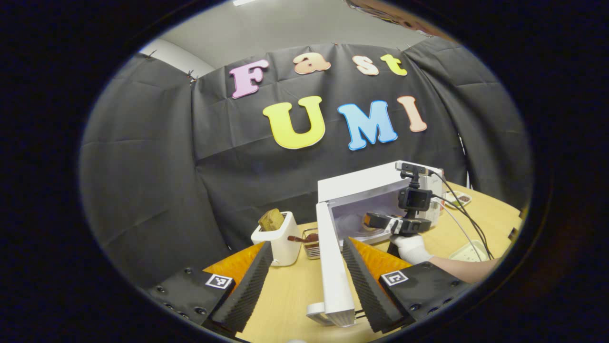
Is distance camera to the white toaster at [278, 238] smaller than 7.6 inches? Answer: No
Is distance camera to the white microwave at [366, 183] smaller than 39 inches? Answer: Yes
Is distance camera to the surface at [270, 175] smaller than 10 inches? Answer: No
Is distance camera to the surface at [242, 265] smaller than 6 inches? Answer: Yes
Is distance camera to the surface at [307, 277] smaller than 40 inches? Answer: Yes
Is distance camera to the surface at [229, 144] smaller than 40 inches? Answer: Yes
